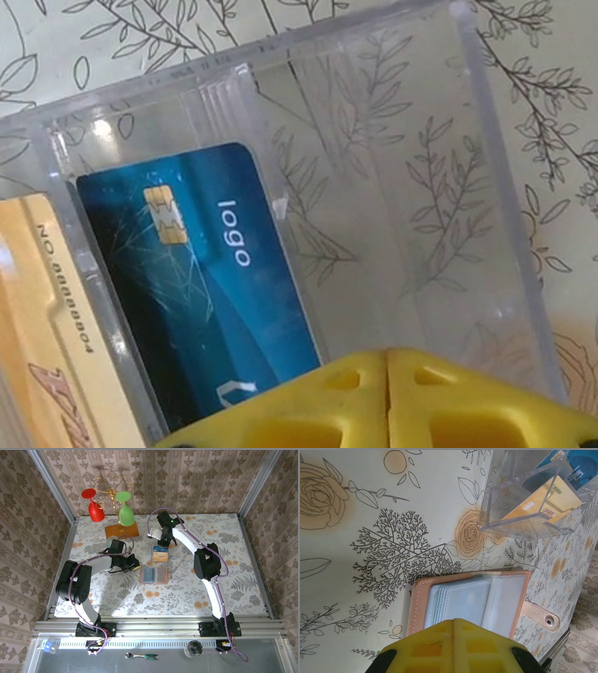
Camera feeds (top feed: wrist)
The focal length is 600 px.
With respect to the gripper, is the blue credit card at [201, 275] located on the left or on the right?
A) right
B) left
B) left
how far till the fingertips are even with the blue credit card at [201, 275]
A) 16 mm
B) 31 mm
A) 16 mm
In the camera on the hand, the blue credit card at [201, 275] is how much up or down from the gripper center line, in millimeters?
up by 8 mm
